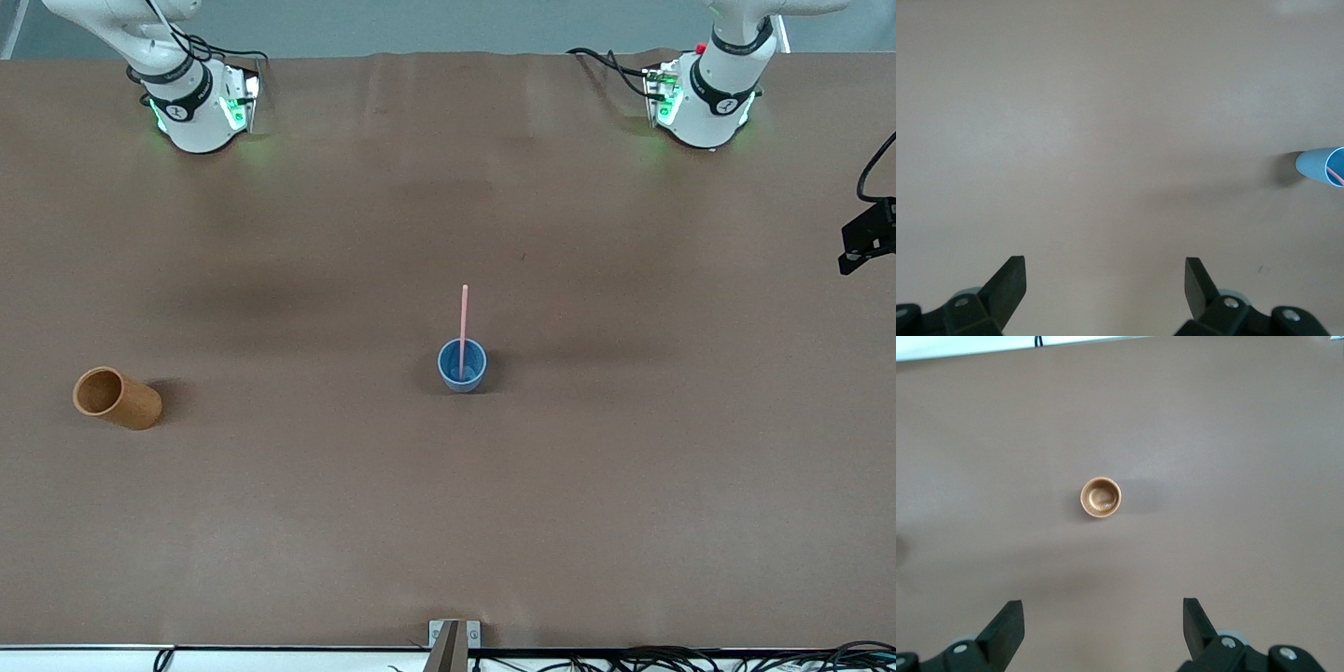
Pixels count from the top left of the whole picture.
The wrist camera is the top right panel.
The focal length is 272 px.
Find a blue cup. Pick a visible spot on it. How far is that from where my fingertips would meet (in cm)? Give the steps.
Where the fingertips would meet: pixel (1105, 273), depth ~ 16.4 cm
Blue cup: pixel (1316, 165), depth ~ 54.0 cm
Ahead = object depth - fingertip depth = 54.0 - 16.4 = 37.6 cm
Right of the fingertips ~ 40.2 cm
Down from the fingertips ~ -7.3 cm
Total distance = sqrt(ahead**2 + right**2 + down**2) = sqrt(37.6**2 + 40.2**2 + (-7.3)**2) = 55.5 cm
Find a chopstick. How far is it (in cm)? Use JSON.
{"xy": [1332, 173], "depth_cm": 54.7}
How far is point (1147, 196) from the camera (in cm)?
61.5
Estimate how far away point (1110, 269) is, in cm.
63.2
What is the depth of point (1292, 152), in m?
0.613
